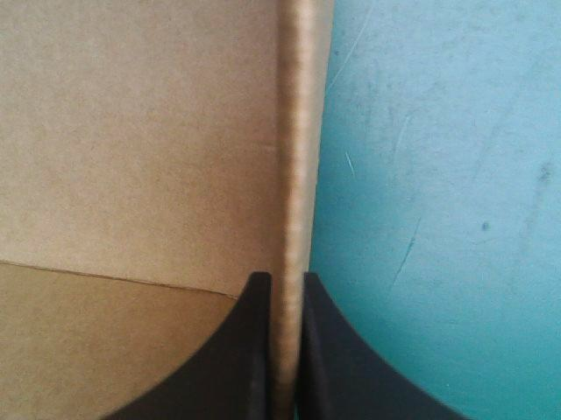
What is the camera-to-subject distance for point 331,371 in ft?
0.241

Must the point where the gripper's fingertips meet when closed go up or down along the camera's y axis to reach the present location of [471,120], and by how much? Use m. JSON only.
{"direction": "up", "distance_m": 0.066}

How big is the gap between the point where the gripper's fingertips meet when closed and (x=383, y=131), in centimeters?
12.5

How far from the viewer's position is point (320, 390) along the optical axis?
68 millimetres

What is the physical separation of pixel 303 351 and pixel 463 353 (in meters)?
0.177

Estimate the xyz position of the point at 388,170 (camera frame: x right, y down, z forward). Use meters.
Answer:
(0.056, -0.010, 0.221)

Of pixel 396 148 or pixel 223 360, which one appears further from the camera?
pixel 396 148

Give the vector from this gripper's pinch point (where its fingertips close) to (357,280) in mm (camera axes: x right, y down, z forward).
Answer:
(40, 16, 109)

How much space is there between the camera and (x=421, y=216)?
22.2 cm

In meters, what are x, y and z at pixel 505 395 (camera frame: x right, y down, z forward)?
(0.120, 0.109, 0.232)

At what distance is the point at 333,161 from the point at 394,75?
51 mm

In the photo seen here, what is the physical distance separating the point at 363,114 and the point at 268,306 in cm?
14.4

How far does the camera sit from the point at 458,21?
20.6 centimetres

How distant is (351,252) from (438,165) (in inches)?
2.46

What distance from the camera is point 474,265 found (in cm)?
22.3

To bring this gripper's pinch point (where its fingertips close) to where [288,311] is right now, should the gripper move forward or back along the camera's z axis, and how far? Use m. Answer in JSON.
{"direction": "back", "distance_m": 0.027}

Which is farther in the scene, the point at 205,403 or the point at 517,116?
the point at 517,116

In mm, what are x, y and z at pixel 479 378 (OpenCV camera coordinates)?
(106, 100, 232)

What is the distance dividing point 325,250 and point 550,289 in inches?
4.48

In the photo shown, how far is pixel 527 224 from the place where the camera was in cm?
21.7

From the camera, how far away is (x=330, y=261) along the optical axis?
0.232 m

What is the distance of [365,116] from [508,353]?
0.144 meters

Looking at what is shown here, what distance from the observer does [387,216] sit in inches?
8.84

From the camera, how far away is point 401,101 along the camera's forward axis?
21.5 cm
